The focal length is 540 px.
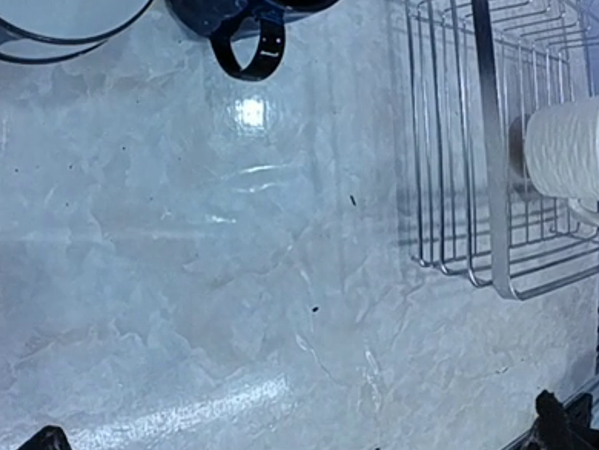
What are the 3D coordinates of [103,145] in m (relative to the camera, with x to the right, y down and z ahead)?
(-0.110, -0.044, 0.289)

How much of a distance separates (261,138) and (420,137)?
0.152 metres

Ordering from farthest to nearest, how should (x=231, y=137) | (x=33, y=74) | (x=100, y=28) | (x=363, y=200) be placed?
(x=363, y=200)
(x=231, y=137)
(x=33, y=74)
(x=100, y=28)

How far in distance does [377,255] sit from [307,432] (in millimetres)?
142

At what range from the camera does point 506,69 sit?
51.0 cm

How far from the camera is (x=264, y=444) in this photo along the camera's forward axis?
0.357 metres

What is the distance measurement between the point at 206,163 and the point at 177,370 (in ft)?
0.421

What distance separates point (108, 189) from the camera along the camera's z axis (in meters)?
0.292

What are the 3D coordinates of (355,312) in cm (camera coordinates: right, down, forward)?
(4.2, 6.5, 40.0)

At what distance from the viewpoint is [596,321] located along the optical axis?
663 mm

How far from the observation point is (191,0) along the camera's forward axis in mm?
282

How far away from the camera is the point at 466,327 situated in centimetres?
48.1

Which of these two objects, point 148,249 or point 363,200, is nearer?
point 148,249

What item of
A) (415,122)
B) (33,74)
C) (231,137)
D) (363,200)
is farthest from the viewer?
(415,122)

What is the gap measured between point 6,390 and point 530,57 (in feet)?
1.875

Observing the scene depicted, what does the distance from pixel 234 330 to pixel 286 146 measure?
0.126 metres

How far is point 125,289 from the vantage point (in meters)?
0.299

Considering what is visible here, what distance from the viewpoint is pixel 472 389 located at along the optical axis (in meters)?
0.492

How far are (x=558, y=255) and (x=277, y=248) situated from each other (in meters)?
0.386

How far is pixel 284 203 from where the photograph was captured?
14.21 inches

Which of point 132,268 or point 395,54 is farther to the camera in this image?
point 395,54

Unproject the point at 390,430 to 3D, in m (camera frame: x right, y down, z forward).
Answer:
(0.076, 0.172, 0.428)

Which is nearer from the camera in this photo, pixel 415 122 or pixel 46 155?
pixel 46 155
